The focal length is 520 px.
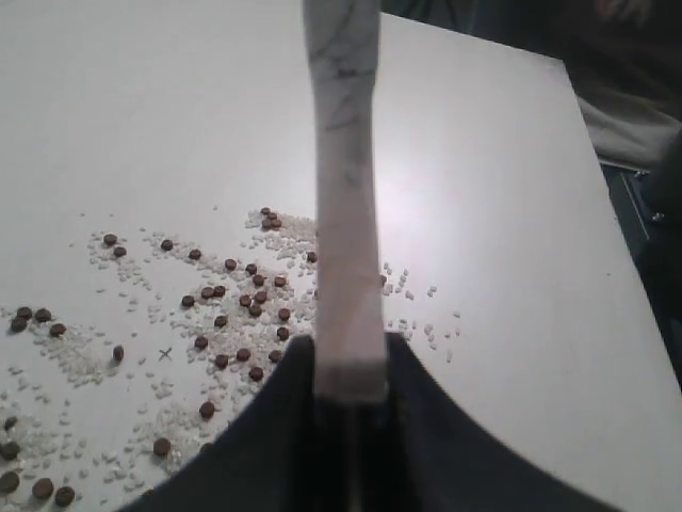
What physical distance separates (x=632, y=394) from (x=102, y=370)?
0.314m

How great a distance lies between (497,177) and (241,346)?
0.320 meters

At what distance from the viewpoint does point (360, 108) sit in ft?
0.317

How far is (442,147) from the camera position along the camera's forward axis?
540 millimetres

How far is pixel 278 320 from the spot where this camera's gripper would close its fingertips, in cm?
20.9

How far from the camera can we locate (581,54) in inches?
35.04

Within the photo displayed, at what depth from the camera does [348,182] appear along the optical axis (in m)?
0.094

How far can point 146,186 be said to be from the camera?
39.9 cm

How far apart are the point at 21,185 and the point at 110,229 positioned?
78 millimetres

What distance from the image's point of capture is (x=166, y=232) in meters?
0.365

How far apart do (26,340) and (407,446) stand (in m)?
0.274

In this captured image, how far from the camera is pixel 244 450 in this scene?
73mm

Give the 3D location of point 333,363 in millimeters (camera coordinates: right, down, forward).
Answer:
(-1, 21, 84)

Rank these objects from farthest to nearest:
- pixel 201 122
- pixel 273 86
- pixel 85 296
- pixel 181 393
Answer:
pixel 273 86
pixel 201 122
pixel 85 296
pixel 181 393

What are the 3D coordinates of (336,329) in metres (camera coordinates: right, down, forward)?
(0.000, 0.016, 0.085)

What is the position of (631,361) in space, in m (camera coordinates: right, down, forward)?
(0.196, 0.086, 0.355)

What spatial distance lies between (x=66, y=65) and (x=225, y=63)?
0.524 feet

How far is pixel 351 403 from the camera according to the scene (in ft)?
0.271

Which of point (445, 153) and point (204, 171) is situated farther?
point (445, 153)

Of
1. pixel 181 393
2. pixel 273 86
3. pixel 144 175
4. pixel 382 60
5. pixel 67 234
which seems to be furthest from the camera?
pixel 382 60

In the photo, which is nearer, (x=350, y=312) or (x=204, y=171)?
(x=350, y=312)

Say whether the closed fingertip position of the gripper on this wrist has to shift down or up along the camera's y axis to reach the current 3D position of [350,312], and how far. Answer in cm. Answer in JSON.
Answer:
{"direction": "up", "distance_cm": 1.9}

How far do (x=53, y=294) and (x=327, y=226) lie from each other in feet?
0.893

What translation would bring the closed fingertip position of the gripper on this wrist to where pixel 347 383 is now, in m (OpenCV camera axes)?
(0.000, -0.008, -0.037)

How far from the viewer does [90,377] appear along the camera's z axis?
10.70 inches

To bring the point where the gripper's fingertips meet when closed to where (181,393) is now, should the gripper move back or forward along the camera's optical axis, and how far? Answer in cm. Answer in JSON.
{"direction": "forward", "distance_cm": 15.4}

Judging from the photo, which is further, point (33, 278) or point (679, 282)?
point (679, 282)
